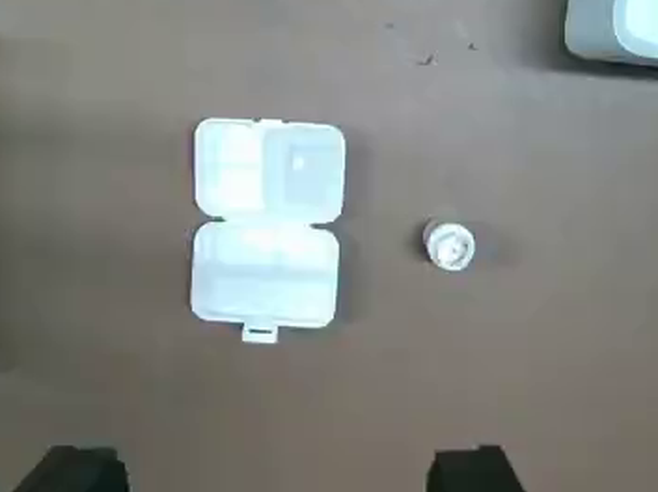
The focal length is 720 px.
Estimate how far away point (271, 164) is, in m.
0.53
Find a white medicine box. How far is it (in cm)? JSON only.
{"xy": [267, 174], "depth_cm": 53.3}
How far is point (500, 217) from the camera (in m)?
0.55
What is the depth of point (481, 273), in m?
0.56
